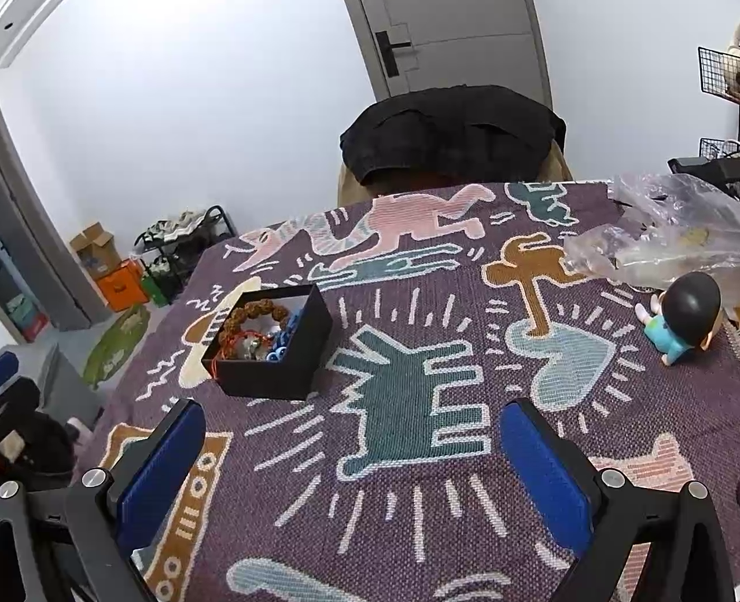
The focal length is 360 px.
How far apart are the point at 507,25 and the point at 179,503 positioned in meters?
1.97

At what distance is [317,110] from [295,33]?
42.7cm

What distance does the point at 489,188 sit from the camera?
53.6 cm

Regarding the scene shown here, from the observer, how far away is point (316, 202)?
1912 mm

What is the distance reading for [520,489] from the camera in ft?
0.72

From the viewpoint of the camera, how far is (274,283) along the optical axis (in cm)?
53.2

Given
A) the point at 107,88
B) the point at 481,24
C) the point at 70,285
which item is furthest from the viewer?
the point at 70,285

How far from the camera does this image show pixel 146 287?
2.13 m

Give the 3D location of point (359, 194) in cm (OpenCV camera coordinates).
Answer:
(-2.1, -23.4, 75.9)

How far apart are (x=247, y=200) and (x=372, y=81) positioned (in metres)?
0.96

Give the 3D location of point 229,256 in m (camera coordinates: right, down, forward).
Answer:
(-0.266, -0.086, 0.638)

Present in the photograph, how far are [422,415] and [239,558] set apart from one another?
201 millimetres

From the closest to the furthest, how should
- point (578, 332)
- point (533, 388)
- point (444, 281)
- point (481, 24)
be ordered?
point (533, 388), point (578, 332), point (444, 281), point (481, 24)

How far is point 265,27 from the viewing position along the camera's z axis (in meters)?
1.30

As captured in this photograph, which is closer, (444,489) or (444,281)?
(444,489)

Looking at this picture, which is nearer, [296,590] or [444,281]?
[296,590]

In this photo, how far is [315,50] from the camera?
1381mm

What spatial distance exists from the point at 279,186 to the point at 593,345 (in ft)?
6.04

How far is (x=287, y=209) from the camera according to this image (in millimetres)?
1940

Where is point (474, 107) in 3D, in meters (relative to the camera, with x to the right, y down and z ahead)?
(0.229, -0.413, 0.665)

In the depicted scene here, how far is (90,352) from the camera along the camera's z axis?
200.3 cm

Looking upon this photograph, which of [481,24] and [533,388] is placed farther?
[481,24]

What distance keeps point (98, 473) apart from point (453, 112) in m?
0.81
